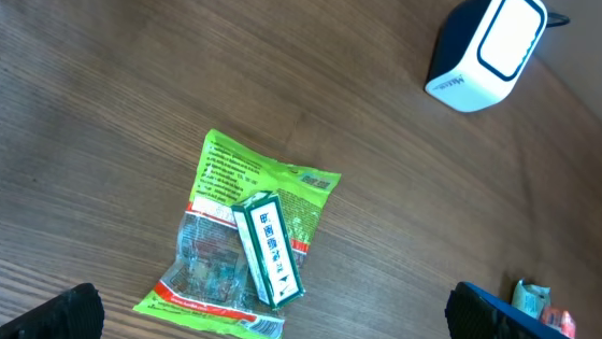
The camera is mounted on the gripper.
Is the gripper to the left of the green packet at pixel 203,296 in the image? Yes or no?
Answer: No
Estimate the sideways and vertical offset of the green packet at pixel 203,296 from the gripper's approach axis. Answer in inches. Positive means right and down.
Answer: (-2.3, 5.4)
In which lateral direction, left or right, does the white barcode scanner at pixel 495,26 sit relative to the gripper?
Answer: right
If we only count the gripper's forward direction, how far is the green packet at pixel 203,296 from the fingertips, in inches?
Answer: 5.5
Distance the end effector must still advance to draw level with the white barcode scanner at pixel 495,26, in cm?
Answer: 33.6
